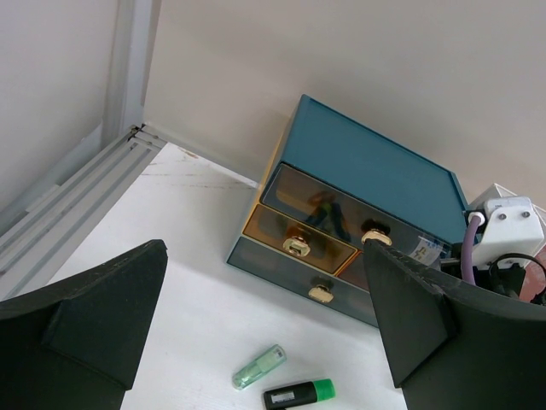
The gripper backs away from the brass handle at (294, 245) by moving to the left.
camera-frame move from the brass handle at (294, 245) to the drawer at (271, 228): 3.3 centimetres to the left, 2.5 centimetres up and 0.2 centimetres forward
